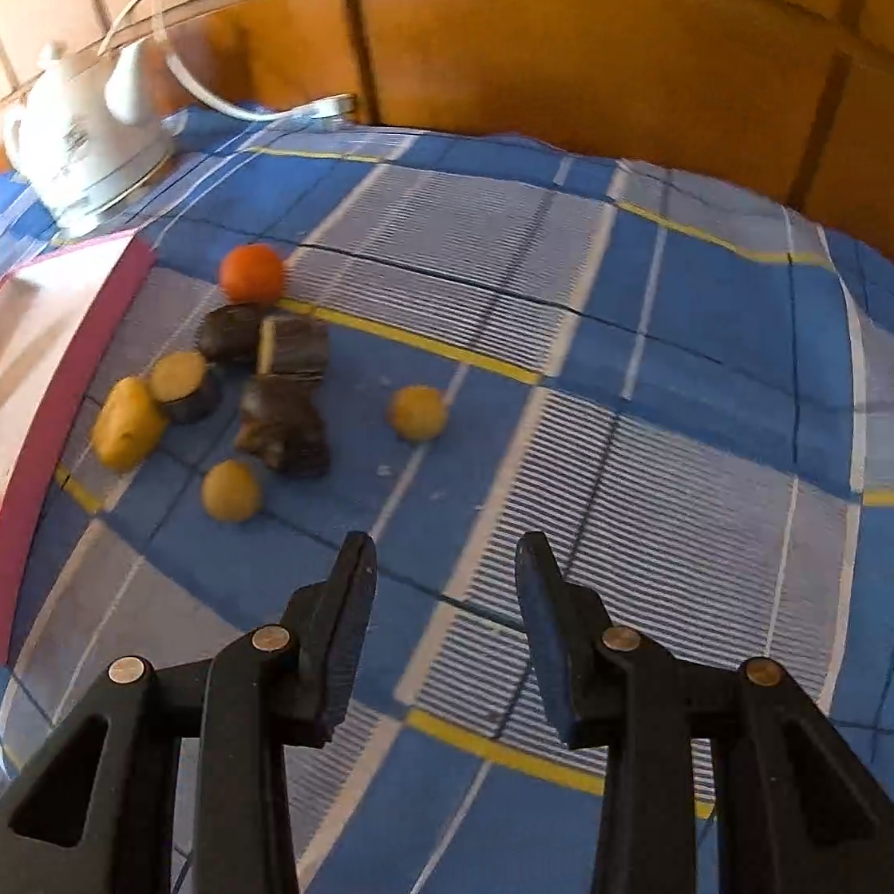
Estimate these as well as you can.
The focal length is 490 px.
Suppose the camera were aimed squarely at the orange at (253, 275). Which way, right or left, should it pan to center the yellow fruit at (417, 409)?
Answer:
right
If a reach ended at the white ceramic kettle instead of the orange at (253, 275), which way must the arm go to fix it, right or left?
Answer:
right
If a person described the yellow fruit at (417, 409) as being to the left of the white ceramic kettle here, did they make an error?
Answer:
yes
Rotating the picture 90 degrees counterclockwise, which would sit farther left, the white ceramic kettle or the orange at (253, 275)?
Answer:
the white ceramic kettle
